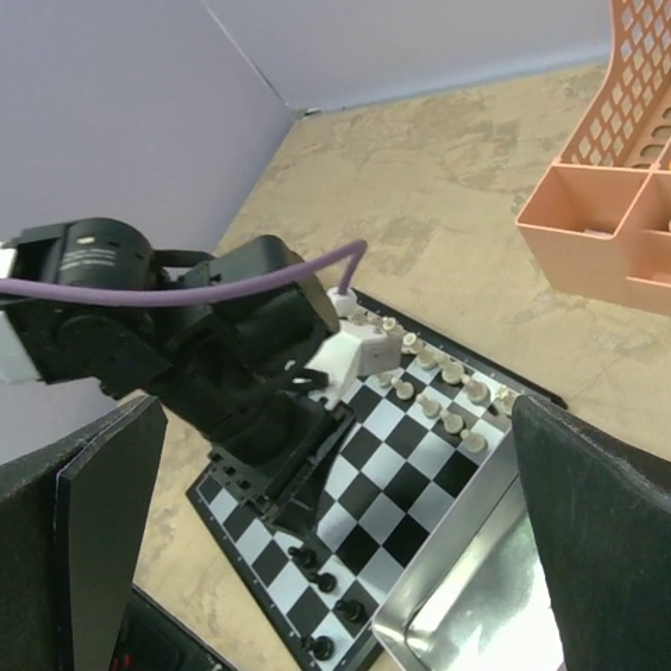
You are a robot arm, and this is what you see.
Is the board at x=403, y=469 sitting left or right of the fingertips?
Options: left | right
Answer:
right
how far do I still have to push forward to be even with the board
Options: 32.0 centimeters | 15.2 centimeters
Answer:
15.2 centimeters
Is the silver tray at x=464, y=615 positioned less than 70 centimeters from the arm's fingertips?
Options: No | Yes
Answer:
Yes
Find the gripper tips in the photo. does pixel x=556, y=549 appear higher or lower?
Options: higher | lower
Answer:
lower
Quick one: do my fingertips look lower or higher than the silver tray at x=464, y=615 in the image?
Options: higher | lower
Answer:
higher
